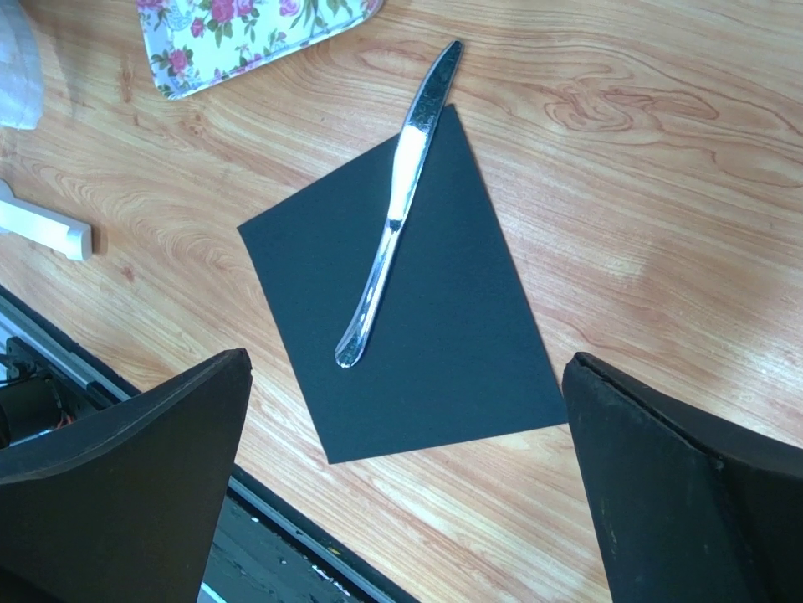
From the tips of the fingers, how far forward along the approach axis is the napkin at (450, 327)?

12.5 cm.

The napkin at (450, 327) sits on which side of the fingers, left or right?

Right.

